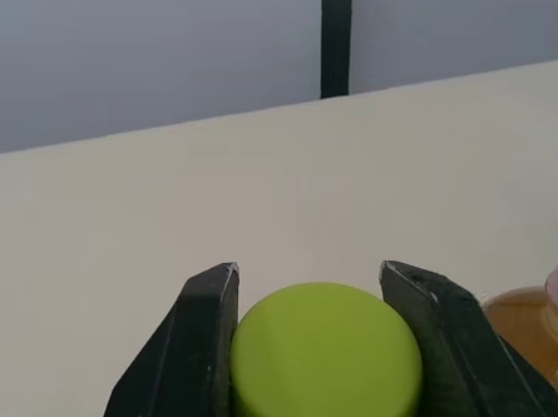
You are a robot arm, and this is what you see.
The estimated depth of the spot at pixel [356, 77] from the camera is 69cm.
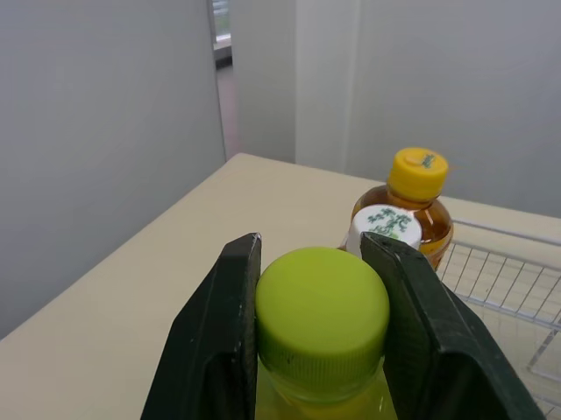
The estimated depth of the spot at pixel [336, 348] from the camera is 7cm.
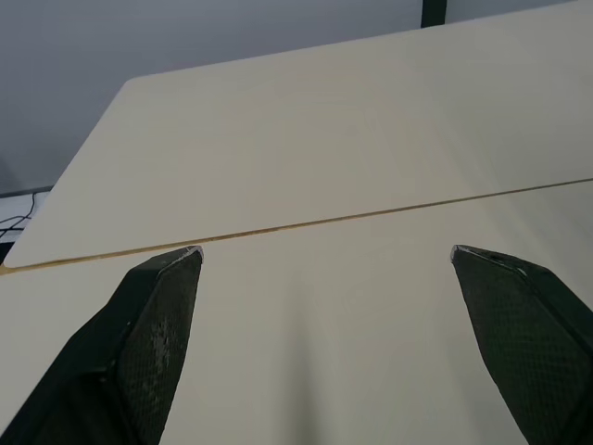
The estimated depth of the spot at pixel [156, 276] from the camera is 7cm.
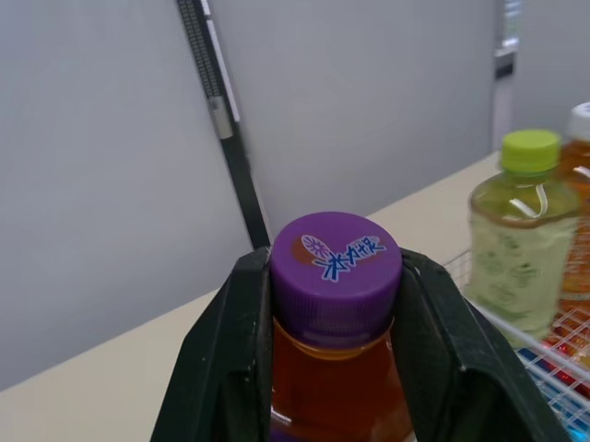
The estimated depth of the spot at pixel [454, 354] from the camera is 6cm.
